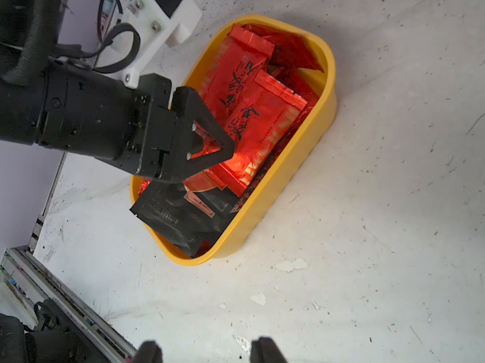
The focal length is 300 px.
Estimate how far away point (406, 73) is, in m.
0.278
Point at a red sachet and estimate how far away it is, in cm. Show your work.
Location: (245, 52)
Opposite edges: (213, 60), (247, 84)
Size in the image = sqrt((247 - 213)^2 + (84 - 60)^2) = 42 px
True size: about 4.5 cm
Depth = focal length * true size / size in the image = 300 * 4.5 / 42 = 32.1 cm
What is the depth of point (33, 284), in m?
0.567
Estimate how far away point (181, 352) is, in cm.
34.9
